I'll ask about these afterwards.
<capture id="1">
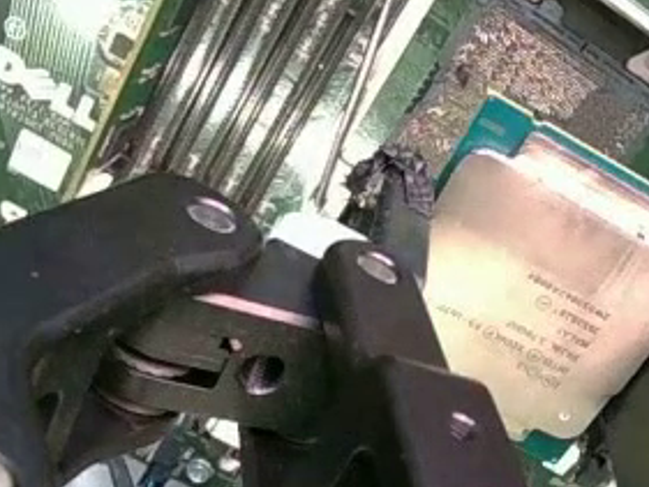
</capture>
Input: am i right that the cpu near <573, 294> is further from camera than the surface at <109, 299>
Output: yes
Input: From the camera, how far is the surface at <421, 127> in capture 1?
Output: 219 millimetres
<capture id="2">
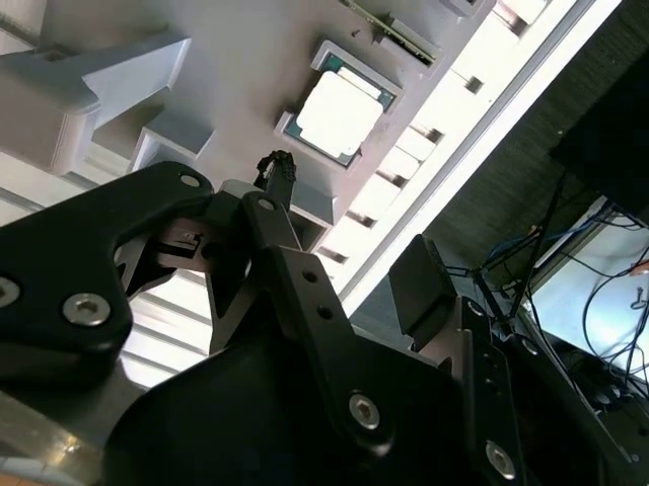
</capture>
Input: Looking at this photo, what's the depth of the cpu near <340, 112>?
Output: 244 millimetres
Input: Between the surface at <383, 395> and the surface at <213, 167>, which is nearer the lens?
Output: the surface at <383, 395>
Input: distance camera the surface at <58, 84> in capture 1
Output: 234 millimetres
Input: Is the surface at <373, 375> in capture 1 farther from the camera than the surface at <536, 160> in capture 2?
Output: no
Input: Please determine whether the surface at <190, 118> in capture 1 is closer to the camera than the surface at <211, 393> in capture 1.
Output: no
